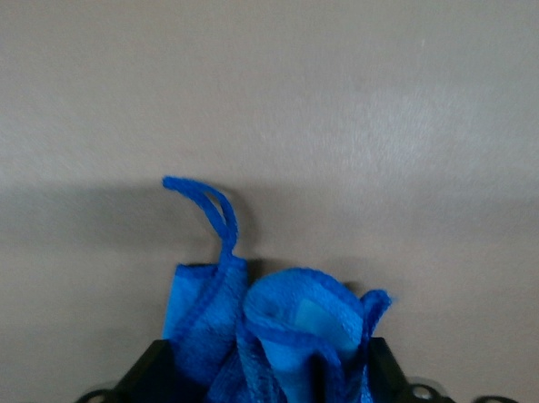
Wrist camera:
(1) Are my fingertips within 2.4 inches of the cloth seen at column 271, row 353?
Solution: Yes
